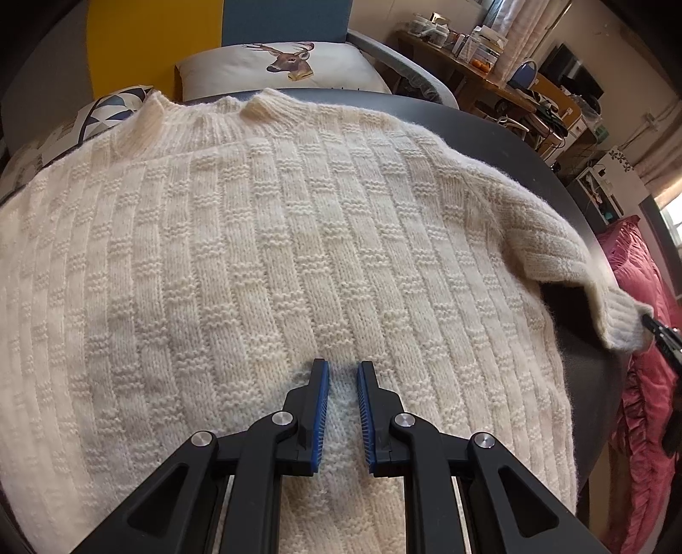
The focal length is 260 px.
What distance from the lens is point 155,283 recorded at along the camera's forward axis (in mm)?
107

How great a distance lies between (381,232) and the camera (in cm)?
15.6

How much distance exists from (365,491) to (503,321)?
0.465 feet

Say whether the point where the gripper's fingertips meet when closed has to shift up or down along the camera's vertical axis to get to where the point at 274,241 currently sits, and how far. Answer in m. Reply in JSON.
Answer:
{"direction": "up", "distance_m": 0.065}

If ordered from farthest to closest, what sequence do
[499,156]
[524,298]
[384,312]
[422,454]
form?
[499,156] → [524,298] → [384,312] → [422,454]

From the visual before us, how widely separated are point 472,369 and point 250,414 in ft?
0.399

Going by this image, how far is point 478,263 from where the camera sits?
6.82 inches

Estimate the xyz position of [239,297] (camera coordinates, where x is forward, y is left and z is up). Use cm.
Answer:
(11.8, 4.7, 0.1)

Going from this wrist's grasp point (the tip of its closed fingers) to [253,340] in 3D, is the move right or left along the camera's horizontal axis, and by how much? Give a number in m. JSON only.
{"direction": "left", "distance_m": 0.039}

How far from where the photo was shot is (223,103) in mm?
170

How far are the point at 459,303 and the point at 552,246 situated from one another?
111 millimetres

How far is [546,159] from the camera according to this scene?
1194 mm

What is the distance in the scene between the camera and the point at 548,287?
194 millimetres

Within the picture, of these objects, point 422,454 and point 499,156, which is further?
point 499,156

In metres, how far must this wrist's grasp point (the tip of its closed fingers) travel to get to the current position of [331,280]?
0.044

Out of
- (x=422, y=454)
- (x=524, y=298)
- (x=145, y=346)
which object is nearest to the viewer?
(x=422, y=454)

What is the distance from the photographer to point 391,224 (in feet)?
0.524

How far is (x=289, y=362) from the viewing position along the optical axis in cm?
11.4

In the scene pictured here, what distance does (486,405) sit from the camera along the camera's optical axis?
0.433 feet

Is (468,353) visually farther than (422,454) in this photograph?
Yes

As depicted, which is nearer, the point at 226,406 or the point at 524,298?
the point at 226,406

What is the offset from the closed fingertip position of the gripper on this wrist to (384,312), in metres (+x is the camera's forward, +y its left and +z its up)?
(0.005, -0.023, 0.028)

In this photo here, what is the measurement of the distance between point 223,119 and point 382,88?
1.778 feet

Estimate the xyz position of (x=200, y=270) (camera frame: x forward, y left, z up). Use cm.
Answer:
(11.6, 6.9, 1.4)

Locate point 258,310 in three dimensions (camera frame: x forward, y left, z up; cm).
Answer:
(11.8, 3.8, -0.5)

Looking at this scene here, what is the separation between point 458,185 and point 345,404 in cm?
17.8

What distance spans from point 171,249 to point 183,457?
10.3 centimetres
